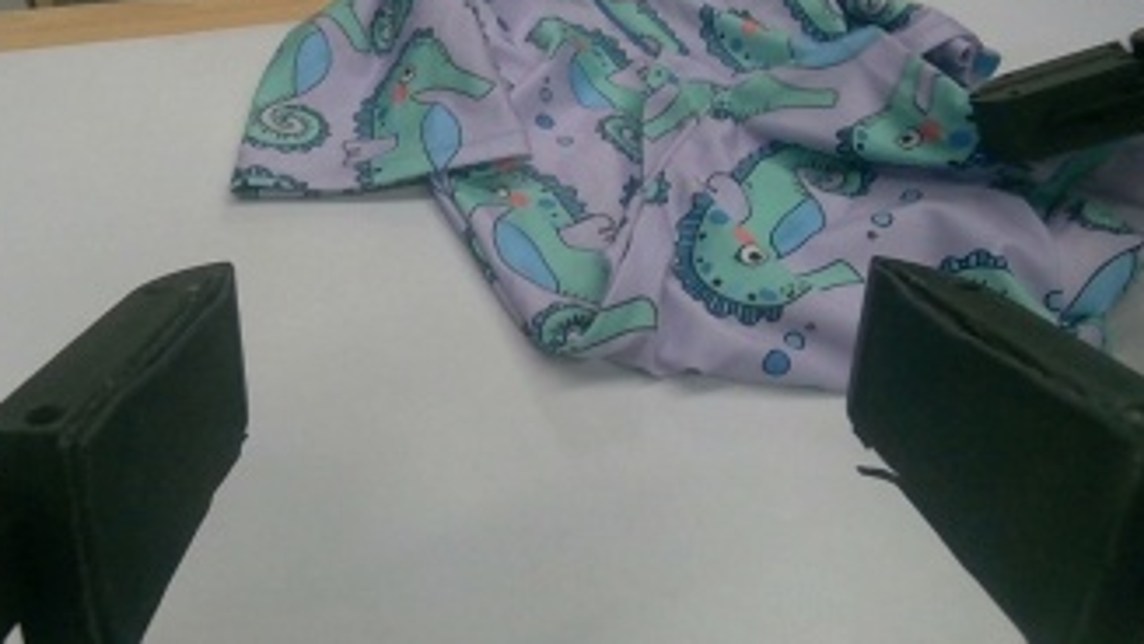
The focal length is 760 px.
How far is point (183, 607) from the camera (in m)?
0.17
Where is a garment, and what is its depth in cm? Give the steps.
Position in the image: (673, 166)
Opposite edges: (331, 4), (1102, 336)
Size in pixels = √((1102 - 331)² + (336 - 4)²) = 839 px
Real size ≈ 32.2 cm
Depth = focal length · real size / size in pixels = 760 · 32.2 / 839 = 29.2 cm
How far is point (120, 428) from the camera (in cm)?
6.8
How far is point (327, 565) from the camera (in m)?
0.17
